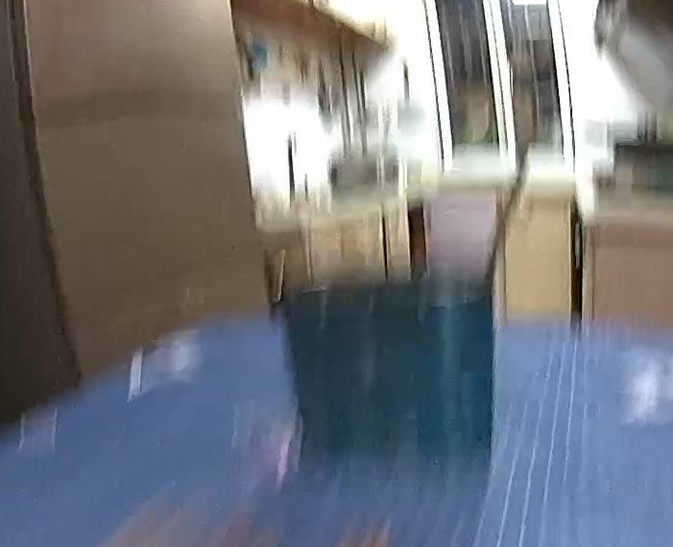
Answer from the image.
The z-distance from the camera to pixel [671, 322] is 139.4 centimetres.
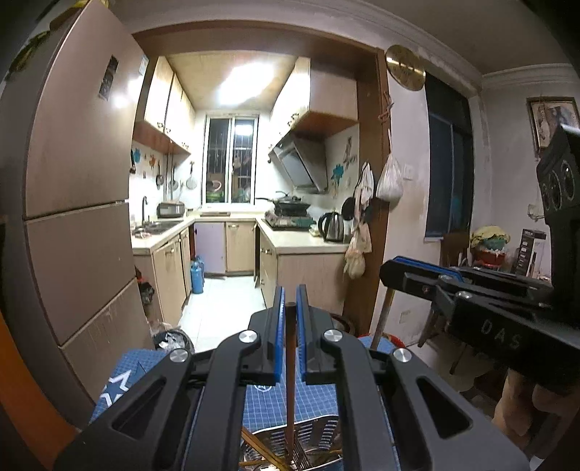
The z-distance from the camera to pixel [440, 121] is 125.5 centimetres.
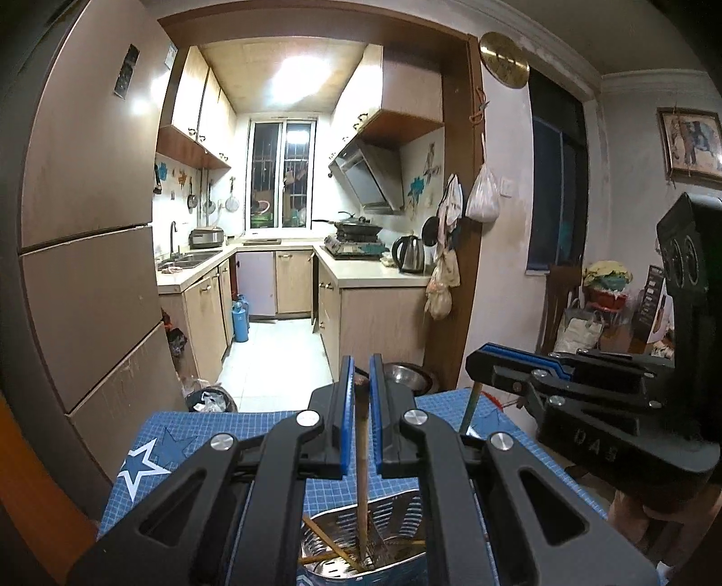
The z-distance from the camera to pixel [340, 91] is 206.0 centimetres.
